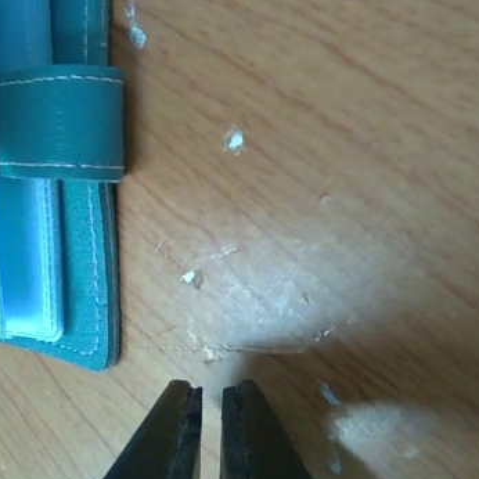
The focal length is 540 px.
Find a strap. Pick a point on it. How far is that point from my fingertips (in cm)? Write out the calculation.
Where the fingertips would meet: at (216, 402), depth ≈ 9.6 cm
Strap: at (57, 115), depth ≈ 10.1 cm
Forward = object depth − fingertip depth = 10.1 − 9.6 = 0.5 cm
Right of the fingertips ≈ -3.0 cm
Down from the fingertips ≈ -5.2 cm
Total distance = √(forward² + right² + down²) = √(0.5² + (-3.0)² + (-5.2)²) = 6.0 cm
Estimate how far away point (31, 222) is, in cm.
11.3
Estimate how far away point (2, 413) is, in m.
0.146
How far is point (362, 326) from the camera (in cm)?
8.4
